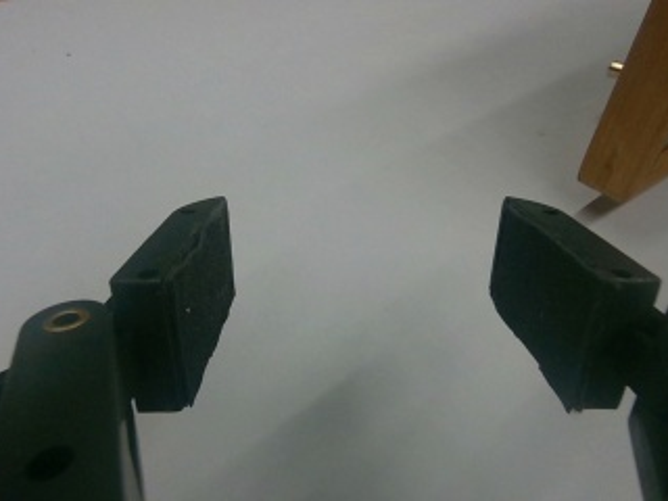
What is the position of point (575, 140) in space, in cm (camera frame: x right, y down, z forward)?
(12.2, -5.6, 22.8)

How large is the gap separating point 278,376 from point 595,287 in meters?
0.093

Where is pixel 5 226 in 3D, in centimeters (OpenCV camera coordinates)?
(-12.5, -0.9, 17.2)

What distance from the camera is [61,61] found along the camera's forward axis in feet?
0.849

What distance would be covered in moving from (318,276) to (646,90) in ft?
0.451

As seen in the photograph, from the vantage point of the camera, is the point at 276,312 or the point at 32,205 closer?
the point at 276,312

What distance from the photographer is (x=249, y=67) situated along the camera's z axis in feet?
0.861

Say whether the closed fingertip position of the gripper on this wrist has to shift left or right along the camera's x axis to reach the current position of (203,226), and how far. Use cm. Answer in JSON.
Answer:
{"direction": "left", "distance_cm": 3.1}

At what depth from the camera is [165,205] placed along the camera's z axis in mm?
184

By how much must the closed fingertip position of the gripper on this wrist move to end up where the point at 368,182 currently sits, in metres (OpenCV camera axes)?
(0.010, -0.025, 0.091)

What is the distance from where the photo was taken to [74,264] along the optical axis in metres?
0.162

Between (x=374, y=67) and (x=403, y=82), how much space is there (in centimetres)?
2.2

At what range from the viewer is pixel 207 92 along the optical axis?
9.53 inches

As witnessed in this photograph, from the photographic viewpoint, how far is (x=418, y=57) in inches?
11.07

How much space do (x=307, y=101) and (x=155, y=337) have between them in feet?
0.635

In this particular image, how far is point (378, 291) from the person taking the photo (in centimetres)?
16.0

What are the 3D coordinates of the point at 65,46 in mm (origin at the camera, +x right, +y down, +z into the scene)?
(-161, -122, 271)

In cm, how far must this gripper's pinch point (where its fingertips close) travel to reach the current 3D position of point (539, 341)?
4.6

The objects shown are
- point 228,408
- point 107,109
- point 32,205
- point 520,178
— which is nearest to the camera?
point 228,408

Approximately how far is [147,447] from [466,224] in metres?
0.138

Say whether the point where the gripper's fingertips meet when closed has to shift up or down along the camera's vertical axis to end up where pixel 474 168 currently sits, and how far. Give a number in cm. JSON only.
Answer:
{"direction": "up", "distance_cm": 3.4}

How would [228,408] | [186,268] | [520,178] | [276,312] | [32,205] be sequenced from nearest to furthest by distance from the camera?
[186,268]
[228,408]
[276,312]
[32,205]
[520,178]

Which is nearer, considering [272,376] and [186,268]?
[186,268]

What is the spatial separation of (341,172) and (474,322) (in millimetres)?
89

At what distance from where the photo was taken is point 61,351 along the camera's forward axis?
0.064 meters

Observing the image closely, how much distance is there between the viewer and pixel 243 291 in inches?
6.20

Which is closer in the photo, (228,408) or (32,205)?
(228,408)
